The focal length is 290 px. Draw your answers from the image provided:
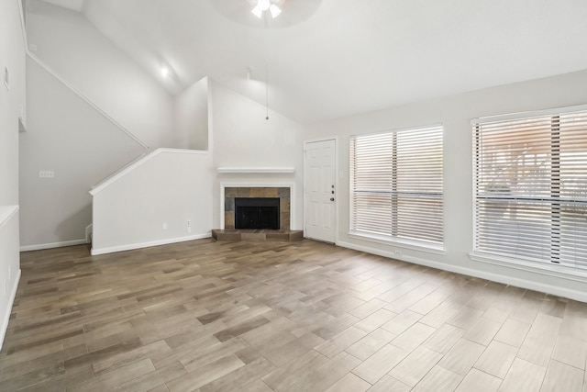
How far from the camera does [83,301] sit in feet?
9.83

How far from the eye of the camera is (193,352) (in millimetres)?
2109

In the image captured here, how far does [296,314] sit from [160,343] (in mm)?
1164

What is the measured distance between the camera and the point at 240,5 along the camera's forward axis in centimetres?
369

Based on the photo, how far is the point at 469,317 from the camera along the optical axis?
2.65m

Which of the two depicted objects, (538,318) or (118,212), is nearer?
(538,318)

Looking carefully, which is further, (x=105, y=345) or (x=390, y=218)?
(x=390, y=218)

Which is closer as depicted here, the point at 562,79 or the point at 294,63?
the point at 562,79

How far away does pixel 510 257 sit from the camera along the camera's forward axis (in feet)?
11.4

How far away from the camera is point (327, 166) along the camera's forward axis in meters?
5.58

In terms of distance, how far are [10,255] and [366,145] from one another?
4.82m

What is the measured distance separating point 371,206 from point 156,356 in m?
3.83

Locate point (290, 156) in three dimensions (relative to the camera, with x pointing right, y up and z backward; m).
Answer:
(-0.07, 0.84, -6.14)

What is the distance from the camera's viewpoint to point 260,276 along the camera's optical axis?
3744 millimetres

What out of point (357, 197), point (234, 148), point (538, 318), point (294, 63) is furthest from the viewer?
point (234, 148)

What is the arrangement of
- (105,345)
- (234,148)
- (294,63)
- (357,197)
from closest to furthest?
1. (105,345)
2. (294,63)
3. (357,197)
4. (234,148)

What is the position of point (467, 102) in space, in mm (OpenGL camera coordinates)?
(2237, 1204, -3709)

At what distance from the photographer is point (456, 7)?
2.68 m

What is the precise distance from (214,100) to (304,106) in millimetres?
2117

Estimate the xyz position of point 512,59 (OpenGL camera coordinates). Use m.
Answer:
(2.30, 1.44, -3.03)

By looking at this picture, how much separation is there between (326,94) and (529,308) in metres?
3.79

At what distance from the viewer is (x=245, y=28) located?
4086mm

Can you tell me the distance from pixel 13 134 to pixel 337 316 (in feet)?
13.0
